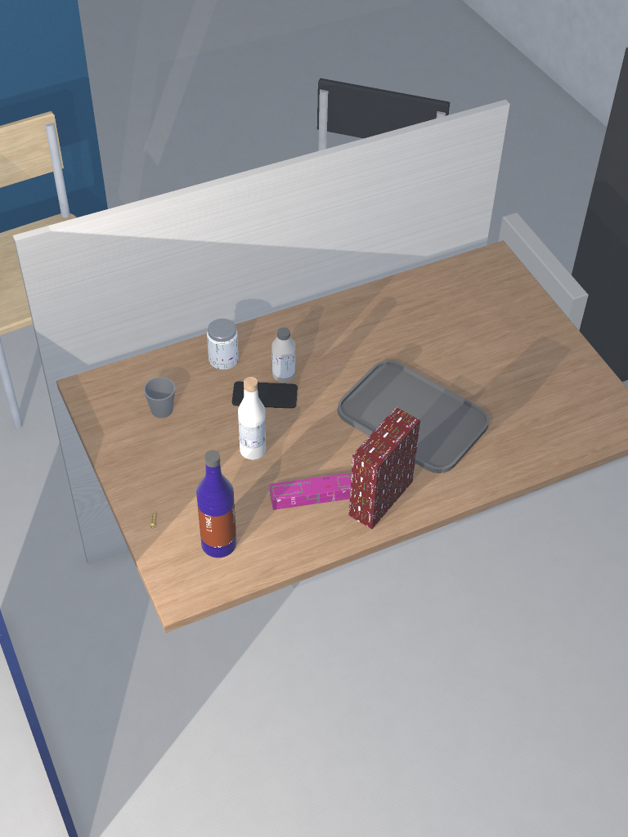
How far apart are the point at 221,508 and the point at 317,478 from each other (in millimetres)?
304

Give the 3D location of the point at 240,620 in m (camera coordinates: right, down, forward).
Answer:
(-0.213, 0.588, 3.544)

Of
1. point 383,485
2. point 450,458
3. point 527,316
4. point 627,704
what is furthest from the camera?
point 627,704

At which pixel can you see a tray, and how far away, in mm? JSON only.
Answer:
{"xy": [422, 400], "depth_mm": 2896}

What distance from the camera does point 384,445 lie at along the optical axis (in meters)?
2.528

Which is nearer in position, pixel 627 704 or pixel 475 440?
pixel 475 440

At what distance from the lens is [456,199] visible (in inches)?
126.26

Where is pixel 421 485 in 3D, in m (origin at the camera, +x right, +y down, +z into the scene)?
(0.241, 0.150, 2.735)

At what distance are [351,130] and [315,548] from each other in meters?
1.792

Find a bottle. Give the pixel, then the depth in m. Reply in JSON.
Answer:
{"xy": [284, 356], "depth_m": 2.860}

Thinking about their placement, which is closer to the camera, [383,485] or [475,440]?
[383,485]

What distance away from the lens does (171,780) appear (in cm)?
322.7

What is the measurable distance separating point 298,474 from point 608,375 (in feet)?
2.666

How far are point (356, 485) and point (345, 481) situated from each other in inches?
4.53

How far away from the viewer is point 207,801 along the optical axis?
10.469ft

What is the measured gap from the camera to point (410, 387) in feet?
9.581

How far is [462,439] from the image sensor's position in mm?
2819

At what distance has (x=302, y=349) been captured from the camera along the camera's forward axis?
118.14 inches

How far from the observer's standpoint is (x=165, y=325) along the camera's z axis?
3.075 meters
